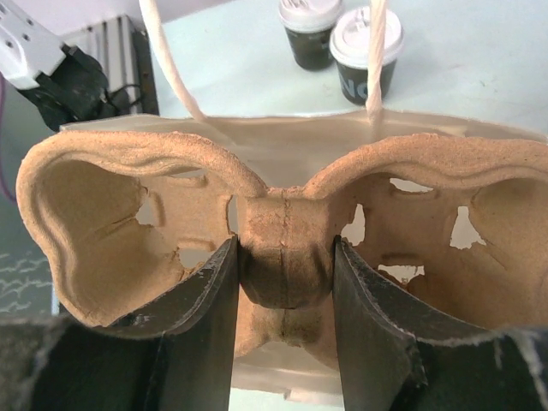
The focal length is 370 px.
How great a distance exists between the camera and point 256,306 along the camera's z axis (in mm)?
147

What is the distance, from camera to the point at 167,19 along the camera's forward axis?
0.720 m

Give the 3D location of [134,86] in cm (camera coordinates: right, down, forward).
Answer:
(-22.8, -19.6, 61.3)

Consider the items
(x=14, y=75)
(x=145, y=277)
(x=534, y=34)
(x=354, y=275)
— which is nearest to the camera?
(x=354, y=275)

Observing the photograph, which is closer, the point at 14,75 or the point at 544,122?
the point at 14,75

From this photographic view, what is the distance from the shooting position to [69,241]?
0.511ft

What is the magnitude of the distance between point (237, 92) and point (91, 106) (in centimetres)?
20.7

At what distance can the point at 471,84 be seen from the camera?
495 millimetres

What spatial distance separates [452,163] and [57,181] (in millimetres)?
147

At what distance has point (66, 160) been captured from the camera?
0.468ft

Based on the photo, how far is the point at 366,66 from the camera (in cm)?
42.6

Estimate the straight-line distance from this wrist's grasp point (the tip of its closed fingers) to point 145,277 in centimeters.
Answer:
7.7

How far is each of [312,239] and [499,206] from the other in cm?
7.7

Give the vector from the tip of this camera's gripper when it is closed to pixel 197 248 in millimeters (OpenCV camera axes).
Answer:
(-42, 4, 30)

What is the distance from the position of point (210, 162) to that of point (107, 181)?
6.3cm

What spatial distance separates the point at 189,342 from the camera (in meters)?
0.063

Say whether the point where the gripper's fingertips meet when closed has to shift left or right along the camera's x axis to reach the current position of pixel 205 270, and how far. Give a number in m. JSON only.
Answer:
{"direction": "left", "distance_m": 0.025}

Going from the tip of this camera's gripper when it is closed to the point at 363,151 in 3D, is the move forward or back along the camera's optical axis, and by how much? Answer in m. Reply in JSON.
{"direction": "back", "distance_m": 0.027}

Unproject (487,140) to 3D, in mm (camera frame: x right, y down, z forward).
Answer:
(69, -21, 116)

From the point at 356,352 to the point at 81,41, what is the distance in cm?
80.2

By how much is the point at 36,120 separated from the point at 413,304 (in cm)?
70.6

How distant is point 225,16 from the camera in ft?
2.175

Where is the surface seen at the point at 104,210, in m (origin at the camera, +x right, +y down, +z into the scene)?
(-0.075, 0.002, 0.167)

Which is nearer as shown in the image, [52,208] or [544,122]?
[52,208]

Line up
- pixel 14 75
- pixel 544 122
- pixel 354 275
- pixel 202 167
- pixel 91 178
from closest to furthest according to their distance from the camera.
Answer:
pixel 354 275 → pixel 202 167 → pixel 91 178 → pixel 14 75 → pixel 544 122

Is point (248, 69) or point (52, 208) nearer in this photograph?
point (52, 208)

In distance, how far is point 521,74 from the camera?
0.488 meters
